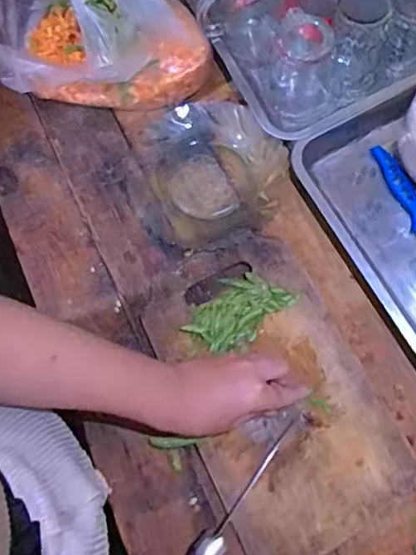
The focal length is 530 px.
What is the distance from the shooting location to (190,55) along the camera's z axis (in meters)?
0.589

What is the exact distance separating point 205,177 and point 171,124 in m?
0.079

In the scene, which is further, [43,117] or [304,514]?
[43,117]

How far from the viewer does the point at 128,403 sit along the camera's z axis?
0.467 meters

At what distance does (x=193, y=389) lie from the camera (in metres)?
0.486

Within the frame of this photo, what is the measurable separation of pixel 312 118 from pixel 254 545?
0.441m

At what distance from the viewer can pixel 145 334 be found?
592mm

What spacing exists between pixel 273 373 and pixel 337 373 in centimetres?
8.3

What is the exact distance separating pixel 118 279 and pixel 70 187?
0.126 metres

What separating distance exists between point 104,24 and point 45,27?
0.115 m

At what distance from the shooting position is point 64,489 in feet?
1.395

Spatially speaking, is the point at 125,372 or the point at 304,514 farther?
the point at 304,514

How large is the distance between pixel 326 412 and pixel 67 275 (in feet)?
1.022

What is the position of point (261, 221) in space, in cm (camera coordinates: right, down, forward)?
(6.3, -6.7, 61.4)

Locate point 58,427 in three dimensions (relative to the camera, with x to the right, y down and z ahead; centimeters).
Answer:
(-11.8, 11.3, 46.9)

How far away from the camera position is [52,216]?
24.81 inches

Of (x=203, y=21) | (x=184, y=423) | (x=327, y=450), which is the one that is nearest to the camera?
(x=184, y=423)

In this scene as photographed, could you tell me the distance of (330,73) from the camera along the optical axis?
1.939ft

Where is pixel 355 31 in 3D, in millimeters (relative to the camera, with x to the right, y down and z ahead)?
(162, -268, 536)

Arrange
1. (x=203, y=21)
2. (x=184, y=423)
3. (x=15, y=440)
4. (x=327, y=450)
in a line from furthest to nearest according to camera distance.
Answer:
1. (x=203, y=21)
2. (x=327, y=450)
3. (x=184, y=423)
4. (x=15, y=440)

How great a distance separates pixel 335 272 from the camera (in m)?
0.599

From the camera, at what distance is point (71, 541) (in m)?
0.411

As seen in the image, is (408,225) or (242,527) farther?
(408,225)
